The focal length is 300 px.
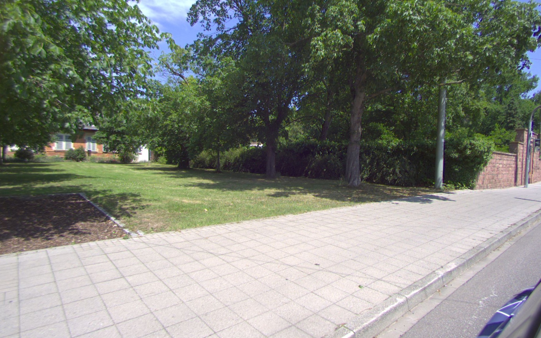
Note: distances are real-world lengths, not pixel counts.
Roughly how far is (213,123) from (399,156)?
10.7m

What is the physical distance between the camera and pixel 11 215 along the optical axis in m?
5.98

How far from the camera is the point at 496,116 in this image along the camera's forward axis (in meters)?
56.8

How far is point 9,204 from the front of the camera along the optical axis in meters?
7.22

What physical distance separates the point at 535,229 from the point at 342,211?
4490 mm

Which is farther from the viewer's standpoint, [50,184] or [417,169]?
[417,169]

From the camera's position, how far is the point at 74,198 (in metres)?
8.46

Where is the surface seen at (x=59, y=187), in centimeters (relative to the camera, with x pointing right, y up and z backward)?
(-756, -64, -1054)

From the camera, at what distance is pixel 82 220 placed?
5.99 meters

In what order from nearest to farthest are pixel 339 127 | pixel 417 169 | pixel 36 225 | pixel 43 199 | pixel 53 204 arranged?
pixel 36 225, pixel 53 204, pixel 43 199, pixel 417 169, pixel 339 127

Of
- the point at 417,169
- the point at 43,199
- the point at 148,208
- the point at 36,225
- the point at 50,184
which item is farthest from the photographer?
the point at 417,169

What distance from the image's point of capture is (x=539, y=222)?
7944 mm

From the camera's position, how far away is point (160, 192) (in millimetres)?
9625

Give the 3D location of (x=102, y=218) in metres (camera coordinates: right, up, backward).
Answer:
(-3.51, -1.00, -6.18)

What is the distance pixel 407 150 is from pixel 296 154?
25.0 ft

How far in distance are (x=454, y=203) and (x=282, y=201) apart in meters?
5.78

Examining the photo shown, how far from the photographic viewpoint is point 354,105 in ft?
42.6

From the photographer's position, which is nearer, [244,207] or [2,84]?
[2,84]

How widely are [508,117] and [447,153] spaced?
51.7 metres

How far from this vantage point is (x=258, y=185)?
510 inches

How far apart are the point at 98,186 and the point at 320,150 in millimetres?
14168

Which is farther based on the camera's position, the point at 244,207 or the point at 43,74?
the point at 244,207

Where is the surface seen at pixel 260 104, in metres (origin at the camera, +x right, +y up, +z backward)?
(-0.58, 3.53, -16.69)
